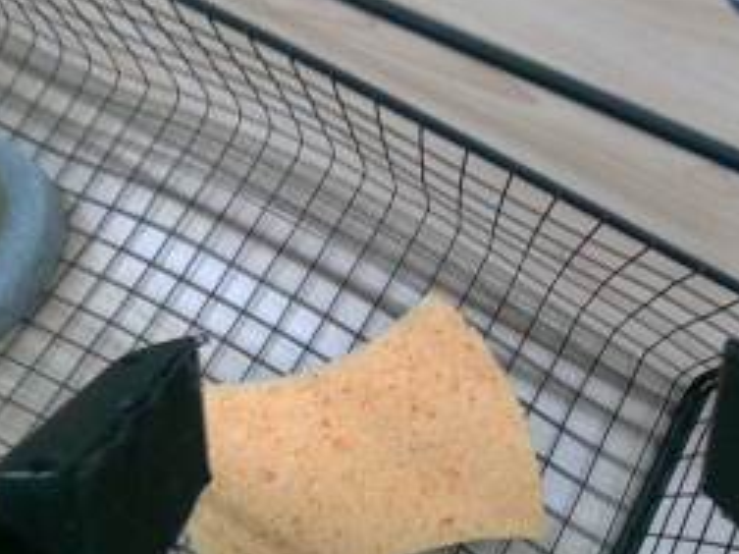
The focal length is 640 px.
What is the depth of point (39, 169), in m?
0.223
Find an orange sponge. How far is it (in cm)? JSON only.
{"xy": [375, 458], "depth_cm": 18.4}
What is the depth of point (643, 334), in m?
0.223
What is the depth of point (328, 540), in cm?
17.7
